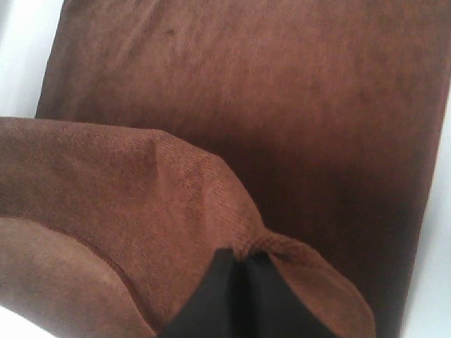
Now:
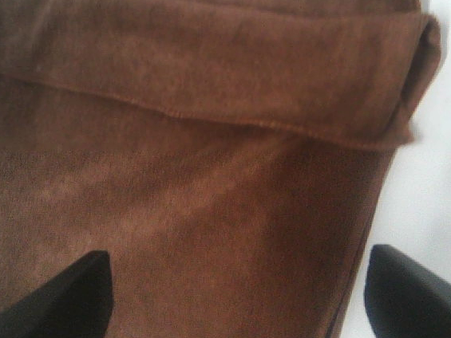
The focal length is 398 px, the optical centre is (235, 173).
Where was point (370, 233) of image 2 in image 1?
[434, 166]
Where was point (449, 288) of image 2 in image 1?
on the gripper
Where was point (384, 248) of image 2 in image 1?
on the gripper
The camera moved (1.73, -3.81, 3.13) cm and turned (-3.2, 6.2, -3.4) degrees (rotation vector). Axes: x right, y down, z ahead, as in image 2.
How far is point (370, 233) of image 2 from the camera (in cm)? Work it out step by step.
In image 1: (434, 166)
Lens distortion: small
Without the rotation = (434, 166) rotated by (3.2, -6.2, 3.4) degrees = (384, 155)
Shift in y = 155 - 233 = -78 px
Pixels from centre = 155 - 173 = -18 px
Depth = (focal length * move down - pixels from centre * move ahead) / shift = (398 * (-3.81) - (-18) * 3.13) / (-78) = (-1516.38 - (-56.34)) / (-78) = -1460.04 / (-78) = 18.7 cm
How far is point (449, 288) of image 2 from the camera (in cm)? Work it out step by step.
In image 1: it moves with the camera, so can't triangulate
Depth ~ 9.1 cm
